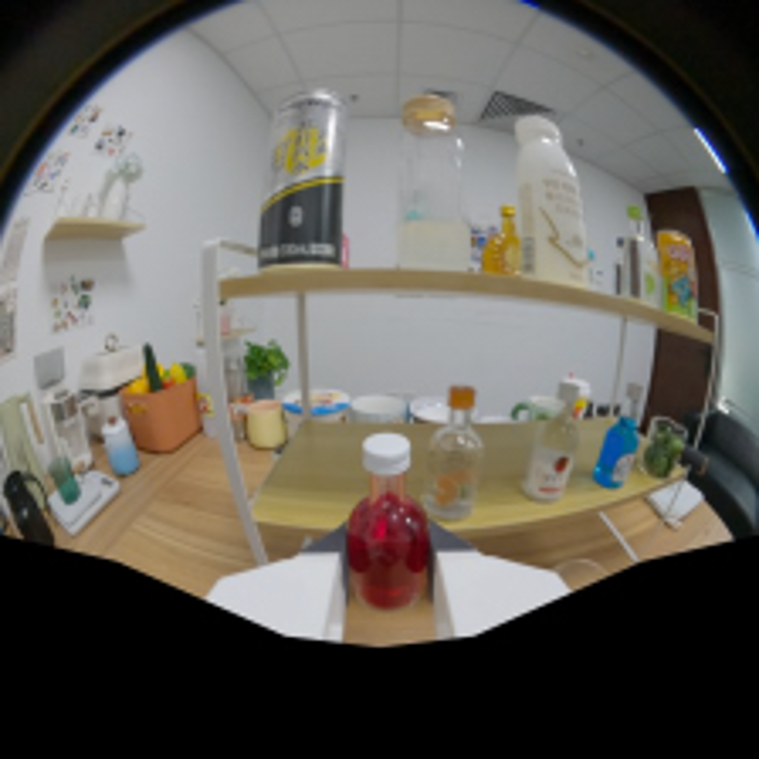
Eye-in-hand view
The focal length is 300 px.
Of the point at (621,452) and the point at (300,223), the point at (621,452) is lower.
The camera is 15.1 cm above the shelf.
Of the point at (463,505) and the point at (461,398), the point at (463,505) is lower.
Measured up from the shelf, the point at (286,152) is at 25.1 cm.
